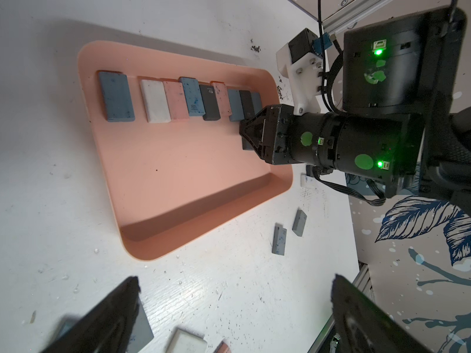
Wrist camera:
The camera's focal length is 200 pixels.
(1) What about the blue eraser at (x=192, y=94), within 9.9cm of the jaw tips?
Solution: No
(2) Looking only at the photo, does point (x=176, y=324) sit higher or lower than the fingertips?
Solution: Lower
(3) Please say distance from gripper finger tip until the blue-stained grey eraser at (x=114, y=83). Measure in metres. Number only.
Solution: 0.21
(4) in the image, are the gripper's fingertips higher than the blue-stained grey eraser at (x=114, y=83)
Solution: No
